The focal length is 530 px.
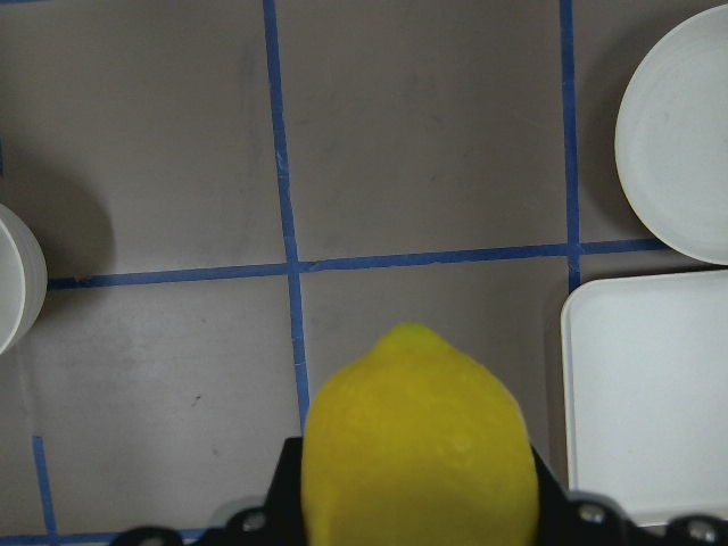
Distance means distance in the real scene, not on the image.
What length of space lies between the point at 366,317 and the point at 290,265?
80 millimetres

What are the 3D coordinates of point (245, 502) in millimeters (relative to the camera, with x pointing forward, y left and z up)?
(482, 111, -209)

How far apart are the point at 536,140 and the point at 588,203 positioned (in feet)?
0.223

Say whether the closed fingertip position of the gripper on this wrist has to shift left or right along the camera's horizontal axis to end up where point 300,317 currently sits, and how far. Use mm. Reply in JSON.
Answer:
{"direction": "left", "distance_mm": 69}

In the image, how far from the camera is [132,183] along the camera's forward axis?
450 millimetres

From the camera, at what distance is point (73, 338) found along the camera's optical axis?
1.539ft

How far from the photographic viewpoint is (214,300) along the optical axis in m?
0.460

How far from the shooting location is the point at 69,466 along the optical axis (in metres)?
0.484

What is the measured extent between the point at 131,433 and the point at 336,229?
263 millimetres

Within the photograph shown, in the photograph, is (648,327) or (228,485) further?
(228,485)

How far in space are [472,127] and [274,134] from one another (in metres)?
0.164

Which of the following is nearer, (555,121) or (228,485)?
(555,121)

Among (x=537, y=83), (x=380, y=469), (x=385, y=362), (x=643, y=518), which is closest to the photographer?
(x=380, y=469)

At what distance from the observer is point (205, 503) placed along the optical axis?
0.484 metres

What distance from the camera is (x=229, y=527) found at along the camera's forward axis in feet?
0.356

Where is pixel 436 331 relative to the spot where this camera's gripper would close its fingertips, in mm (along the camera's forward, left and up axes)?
(298, -49, 7)

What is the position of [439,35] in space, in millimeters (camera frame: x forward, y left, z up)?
(427, -59, 192)

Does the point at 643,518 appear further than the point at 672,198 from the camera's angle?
Yes

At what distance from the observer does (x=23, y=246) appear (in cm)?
40.9

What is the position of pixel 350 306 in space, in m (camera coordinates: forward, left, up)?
(0.457, 0.013, -0.029)

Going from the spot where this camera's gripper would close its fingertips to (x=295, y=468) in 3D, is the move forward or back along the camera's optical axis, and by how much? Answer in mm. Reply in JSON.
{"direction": "back", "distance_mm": 24}

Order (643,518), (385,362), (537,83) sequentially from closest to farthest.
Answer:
(385,362), (537,83), (643,518)

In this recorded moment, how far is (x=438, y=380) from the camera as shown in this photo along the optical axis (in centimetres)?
12.9

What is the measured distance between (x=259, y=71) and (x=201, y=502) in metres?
0.384

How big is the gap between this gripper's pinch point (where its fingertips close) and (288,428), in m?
0.333

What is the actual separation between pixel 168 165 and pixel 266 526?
0.395 metres

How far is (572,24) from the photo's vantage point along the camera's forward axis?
423 mm
